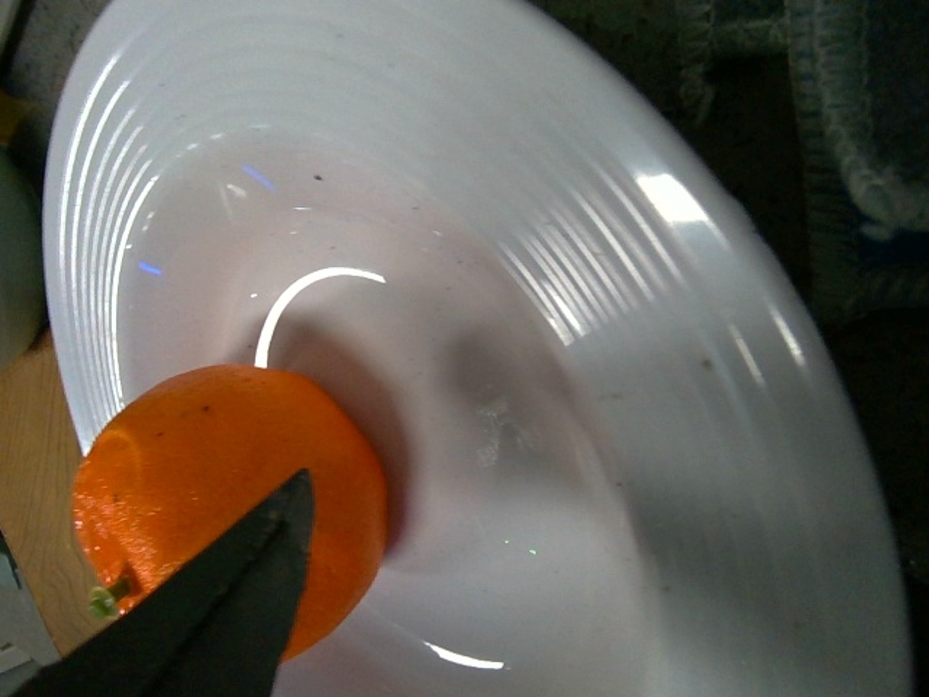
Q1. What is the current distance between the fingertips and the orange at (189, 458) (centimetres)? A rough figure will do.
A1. 7

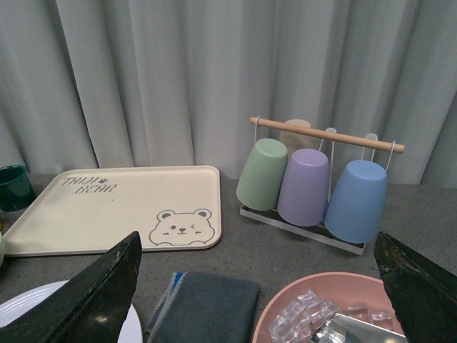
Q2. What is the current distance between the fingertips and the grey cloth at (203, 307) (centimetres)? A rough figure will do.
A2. 31

